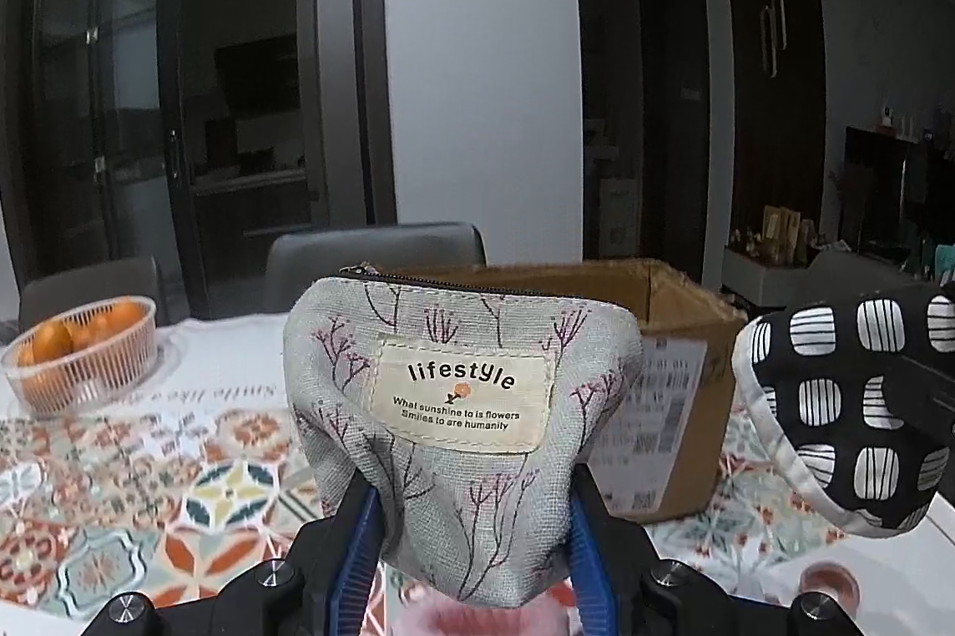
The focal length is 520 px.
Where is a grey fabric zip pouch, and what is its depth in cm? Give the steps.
Location: (465, 403)
Opposite edges: (296, 422), (583, 459)
Span in the image = √((583 - 296)² + (459 - 422)²) = 289 px
Physical span ≈ 6.9 cm
Depth = focal length × physical span / span in the image = 520 × 6.9 / 289 = 12.4 cm
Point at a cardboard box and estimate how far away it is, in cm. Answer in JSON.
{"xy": [654, 459], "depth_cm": 30.1}
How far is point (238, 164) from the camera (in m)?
3.274
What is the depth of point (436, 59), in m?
1.328
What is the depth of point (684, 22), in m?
2.439
